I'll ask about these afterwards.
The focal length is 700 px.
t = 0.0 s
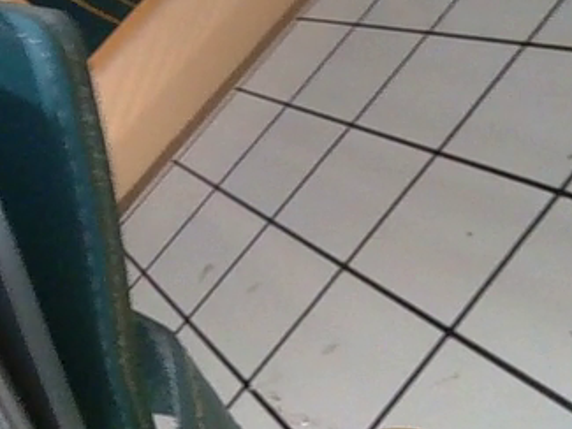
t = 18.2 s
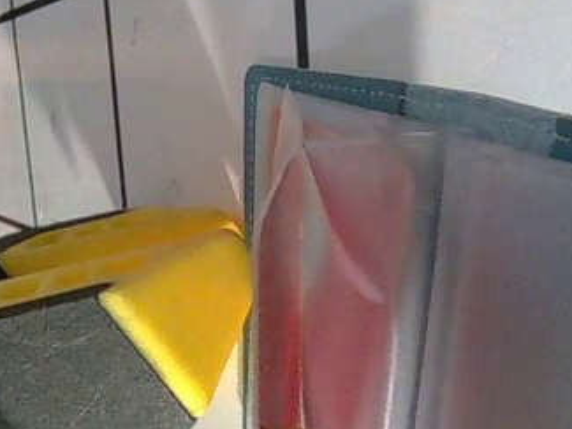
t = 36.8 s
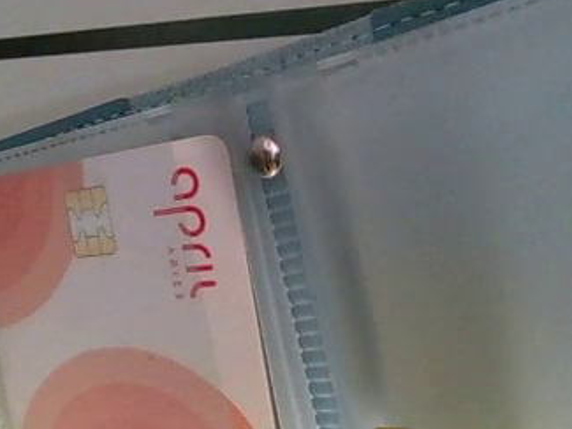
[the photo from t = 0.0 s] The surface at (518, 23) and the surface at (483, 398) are 11 inches apart.
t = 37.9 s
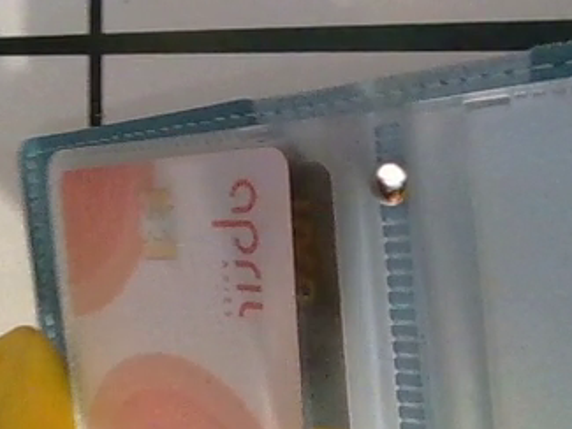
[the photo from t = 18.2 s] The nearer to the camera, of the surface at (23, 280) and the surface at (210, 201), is the surface at (23, 280).
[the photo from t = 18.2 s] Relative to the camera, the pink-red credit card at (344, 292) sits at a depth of 6 inches.
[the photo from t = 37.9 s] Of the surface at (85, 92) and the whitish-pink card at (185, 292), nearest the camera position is the whitish-pink card at (185, 292).
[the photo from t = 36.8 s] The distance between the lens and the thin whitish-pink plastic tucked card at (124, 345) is 4 inches.
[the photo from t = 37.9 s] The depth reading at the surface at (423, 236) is 4 inches.
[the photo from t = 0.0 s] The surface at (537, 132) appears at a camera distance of 17 inches.
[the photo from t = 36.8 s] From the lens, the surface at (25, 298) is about 5 inches away.
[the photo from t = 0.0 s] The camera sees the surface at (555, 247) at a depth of 15 inches.
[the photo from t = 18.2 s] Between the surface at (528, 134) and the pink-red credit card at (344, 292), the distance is 2 inches.
